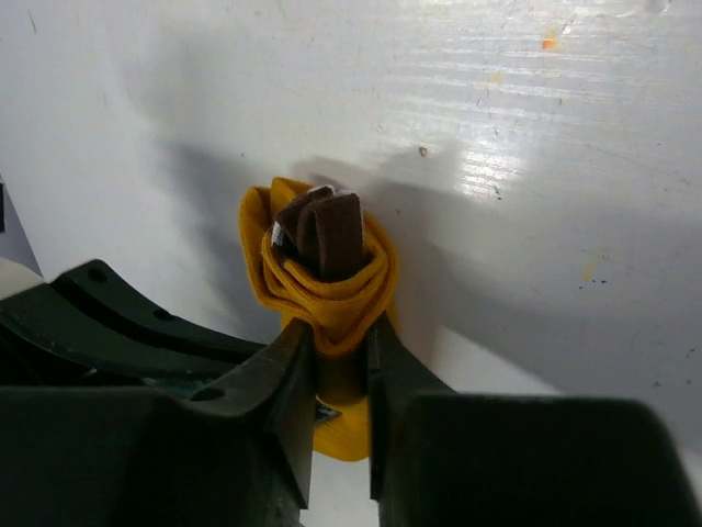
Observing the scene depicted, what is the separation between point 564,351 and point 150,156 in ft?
0.721

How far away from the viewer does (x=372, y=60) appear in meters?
0.127

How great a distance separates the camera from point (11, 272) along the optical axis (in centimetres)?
16.3

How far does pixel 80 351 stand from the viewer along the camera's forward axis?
0.482 ft

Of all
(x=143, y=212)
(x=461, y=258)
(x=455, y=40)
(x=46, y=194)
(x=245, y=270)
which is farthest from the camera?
(x=46, y=194)

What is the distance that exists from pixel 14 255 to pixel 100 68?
15.81 inches

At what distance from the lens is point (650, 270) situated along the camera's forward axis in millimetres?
103

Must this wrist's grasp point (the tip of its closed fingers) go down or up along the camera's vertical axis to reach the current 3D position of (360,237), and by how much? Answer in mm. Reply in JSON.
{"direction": "up", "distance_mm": 25}

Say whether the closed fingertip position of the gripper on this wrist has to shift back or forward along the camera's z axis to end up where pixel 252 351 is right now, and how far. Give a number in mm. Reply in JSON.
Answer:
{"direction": "forward", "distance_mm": 20}

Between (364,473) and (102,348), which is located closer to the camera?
(102,348)

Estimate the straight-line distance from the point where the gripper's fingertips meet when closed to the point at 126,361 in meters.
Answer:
0.079

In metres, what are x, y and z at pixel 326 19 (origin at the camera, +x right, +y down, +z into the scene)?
(-0.010, -0.074, 0.131)

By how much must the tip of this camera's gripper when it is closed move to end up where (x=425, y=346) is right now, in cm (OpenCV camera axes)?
(2.9, 1.3, 1.1)

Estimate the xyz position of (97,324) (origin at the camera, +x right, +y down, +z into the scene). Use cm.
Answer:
(-9.8, 2.4, 16.0)

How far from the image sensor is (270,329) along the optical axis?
225 millimetres

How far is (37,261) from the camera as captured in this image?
0.495m

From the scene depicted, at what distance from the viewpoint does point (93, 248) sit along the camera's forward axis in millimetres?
351

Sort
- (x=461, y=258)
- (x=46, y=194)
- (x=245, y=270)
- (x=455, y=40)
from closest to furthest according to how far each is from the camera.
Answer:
(x=455, y=40) → (x=461, y=258) → (x=245, y=270) → (x=46, y=194)

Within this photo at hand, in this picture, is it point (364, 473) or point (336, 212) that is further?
point (364, 473)

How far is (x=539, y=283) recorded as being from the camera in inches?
4.81

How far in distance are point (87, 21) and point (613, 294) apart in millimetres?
267

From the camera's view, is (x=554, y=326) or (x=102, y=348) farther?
(x=102, y=348)

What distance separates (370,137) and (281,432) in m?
0.098

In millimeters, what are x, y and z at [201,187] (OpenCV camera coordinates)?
(-78, -37, 212)

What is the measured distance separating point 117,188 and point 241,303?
4.82 inches

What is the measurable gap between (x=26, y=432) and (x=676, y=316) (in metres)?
0.124

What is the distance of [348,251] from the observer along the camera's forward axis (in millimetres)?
124
